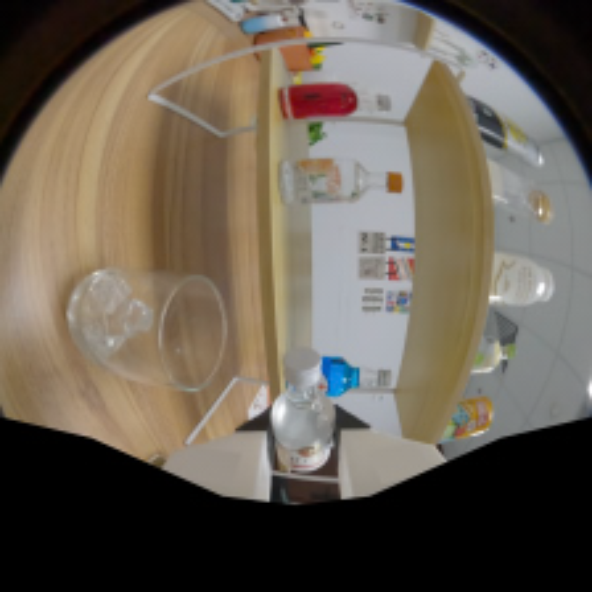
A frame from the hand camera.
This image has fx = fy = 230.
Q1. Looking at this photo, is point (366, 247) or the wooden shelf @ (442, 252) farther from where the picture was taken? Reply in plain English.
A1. Checking point (366, 247) against the wooden shelf @ (442, 252), the farther from the camera turns out to be point (366, 247).

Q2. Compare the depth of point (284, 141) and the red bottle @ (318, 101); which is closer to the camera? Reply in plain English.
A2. Comparing how far point (284, 141) and the red bottle @ (318, 101) are from the camera, the nearer is the red bottle @ (318, 101).

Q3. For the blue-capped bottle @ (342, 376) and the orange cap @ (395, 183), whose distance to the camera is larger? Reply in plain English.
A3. Of the blue-capped bottle @ (342, 376) and the orange cap @ (395, 183), the more remote from the camera is the blue-capped bottle.

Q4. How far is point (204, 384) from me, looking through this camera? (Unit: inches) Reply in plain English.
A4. Point (204, 384) is at a depth of 4.5 inches.

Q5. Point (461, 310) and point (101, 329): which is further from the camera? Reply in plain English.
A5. Of point (461, 310) and point (101, 329), the one farther from the camera is point (461, 310).

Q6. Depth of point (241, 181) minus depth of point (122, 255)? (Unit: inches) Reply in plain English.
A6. The depth gap between point (122, 255) and the farther point (241, 181) is 10.1 inches.

